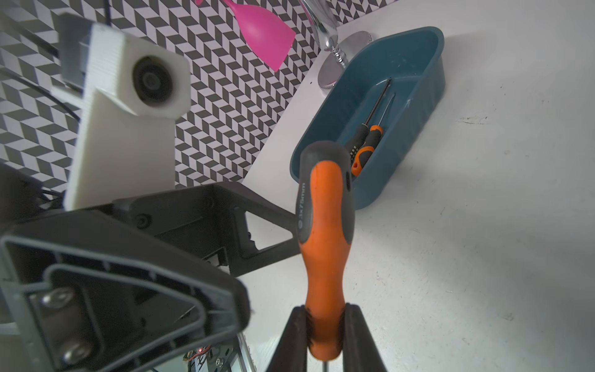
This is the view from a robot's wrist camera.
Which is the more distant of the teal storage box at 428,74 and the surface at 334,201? the teal storage box at 428,74
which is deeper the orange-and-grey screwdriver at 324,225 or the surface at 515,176 the surface at 515,176
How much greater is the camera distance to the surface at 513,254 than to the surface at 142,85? 65 mm
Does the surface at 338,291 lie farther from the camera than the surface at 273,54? no
